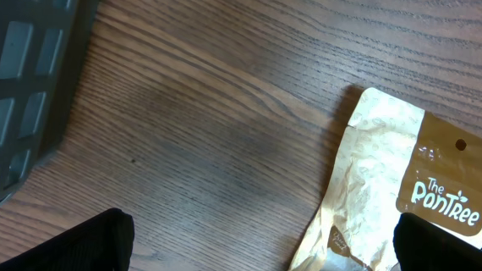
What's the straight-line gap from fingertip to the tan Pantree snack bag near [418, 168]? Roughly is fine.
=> 13 centimetres.
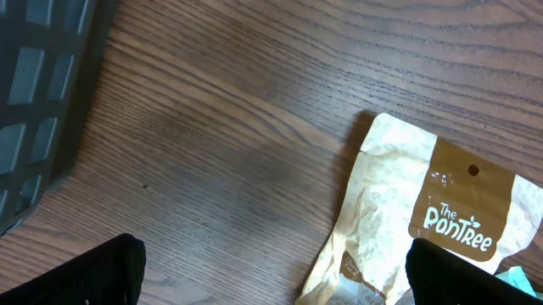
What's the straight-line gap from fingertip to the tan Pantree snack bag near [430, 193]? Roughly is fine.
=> 13 centimetres.
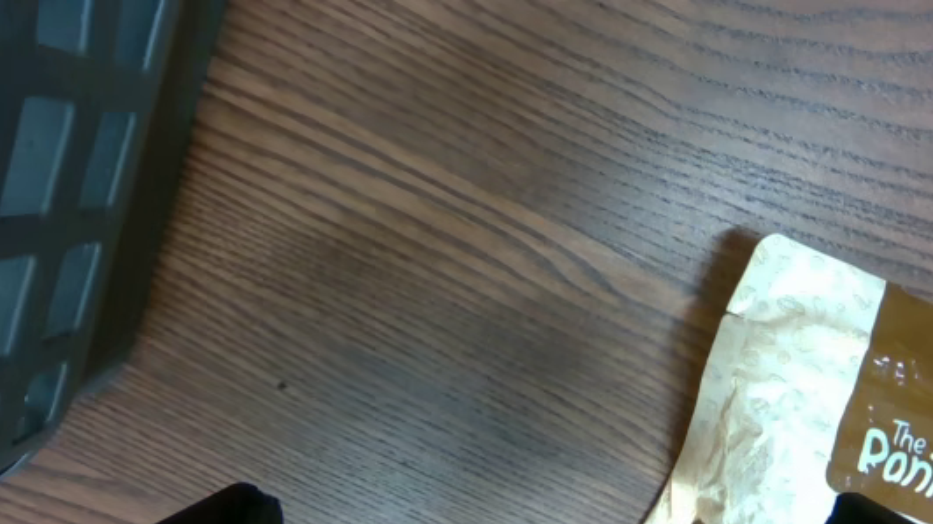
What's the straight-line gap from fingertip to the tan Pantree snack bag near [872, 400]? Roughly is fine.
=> 13 centimetres.
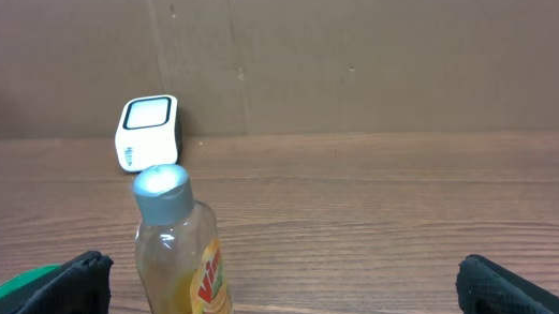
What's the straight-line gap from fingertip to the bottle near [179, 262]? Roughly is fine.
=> 13 centimetres.
